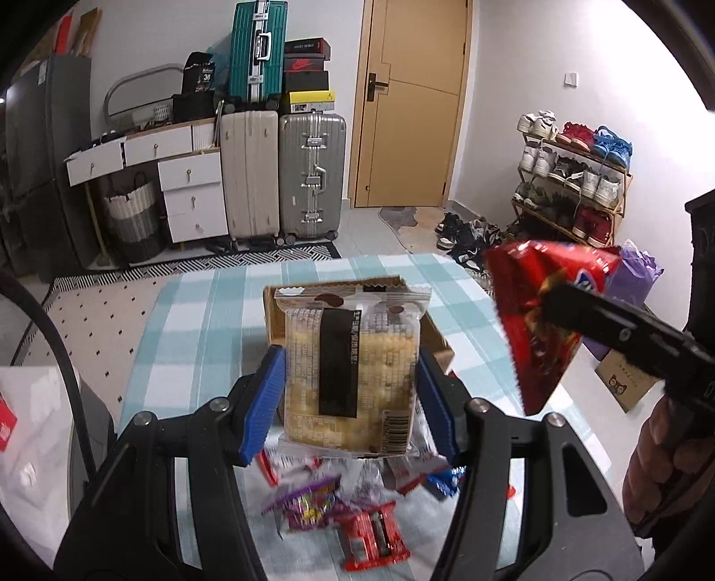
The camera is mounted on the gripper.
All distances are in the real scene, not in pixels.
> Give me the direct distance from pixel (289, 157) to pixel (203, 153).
1.8ft.
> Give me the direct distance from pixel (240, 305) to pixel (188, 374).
0.7ft.
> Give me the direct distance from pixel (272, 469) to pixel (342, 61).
8.0ft.
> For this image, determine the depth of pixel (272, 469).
1.0ft.
